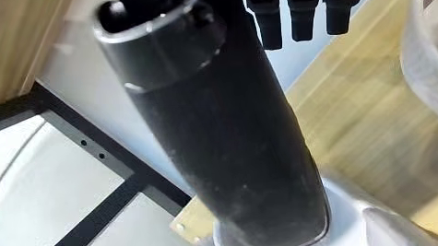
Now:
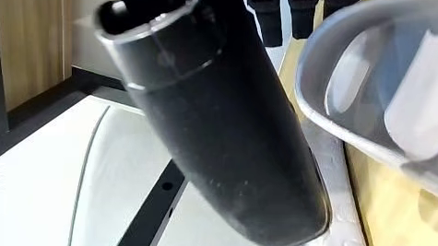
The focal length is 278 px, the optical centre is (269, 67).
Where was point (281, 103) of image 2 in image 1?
on the gripper
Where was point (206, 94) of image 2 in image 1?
on the gripper
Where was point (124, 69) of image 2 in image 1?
on the gripper
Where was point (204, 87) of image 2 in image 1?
on the gripper
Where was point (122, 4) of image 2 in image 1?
on the gripper
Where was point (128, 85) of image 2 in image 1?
on the gripper
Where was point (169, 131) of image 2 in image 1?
on the gripper
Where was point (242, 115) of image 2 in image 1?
on the gripper
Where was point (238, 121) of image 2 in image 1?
on the gripper
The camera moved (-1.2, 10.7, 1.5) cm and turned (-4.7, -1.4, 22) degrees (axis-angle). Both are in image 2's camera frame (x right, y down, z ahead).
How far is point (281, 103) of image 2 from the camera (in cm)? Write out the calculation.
Match in image 1: it moves with the camera, so can't triangulate
Depth by eye ≈ 7.4 cm
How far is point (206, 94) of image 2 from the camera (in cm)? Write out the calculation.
Match in image 1: it moves with the camera, so can't triangulate
Depth by eye ≈ 6.0 cm
